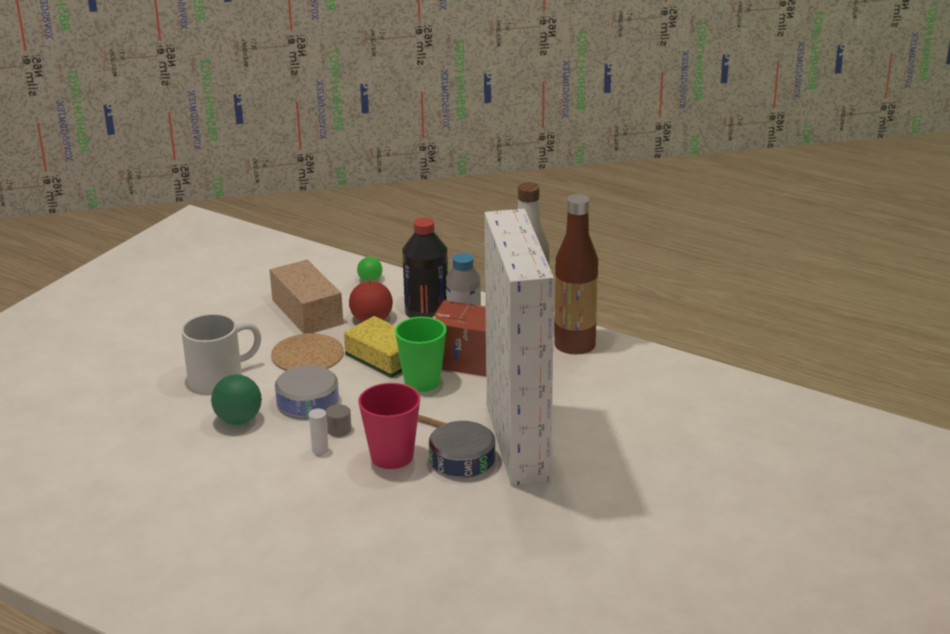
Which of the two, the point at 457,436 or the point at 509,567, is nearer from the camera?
the point at 509,567

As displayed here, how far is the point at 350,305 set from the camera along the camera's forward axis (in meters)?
2.245

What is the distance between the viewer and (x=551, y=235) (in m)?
4.450

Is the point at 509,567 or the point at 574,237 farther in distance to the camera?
the point at 574,237

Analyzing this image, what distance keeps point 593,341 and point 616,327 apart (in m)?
1.820

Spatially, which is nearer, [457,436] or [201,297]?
[457,436]

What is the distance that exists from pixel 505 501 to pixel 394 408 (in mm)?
198

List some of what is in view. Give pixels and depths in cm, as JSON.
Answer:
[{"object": "cup", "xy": [390, 423], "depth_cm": 190.3}, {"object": "ball", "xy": [236, 399], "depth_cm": 200.1}]

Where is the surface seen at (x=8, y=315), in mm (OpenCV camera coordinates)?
(-699, -3, 2301)

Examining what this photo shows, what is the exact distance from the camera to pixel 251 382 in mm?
2022

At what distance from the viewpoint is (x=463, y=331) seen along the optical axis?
2.109m

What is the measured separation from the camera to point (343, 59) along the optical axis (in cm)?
454.5

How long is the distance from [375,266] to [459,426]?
459 millimetres

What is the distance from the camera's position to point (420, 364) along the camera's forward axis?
2.075 meters

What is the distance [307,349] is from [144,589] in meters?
0.532

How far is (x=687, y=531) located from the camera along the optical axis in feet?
6.017

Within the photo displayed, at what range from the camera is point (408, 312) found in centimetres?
227.5

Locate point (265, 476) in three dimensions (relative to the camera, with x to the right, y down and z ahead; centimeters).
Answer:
(-26.5, 20.1, 194.2)
